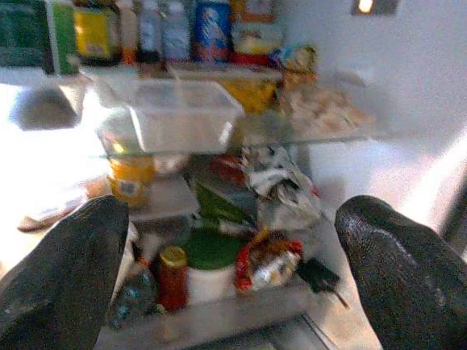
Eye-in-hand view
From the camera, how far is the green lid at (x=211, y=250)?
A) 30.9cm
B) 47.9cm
B
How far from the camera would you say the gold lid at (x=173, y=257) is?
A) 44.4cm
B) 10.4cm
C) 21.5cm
A
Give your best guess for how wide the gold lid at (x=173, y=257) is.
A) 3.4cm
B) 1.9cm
A
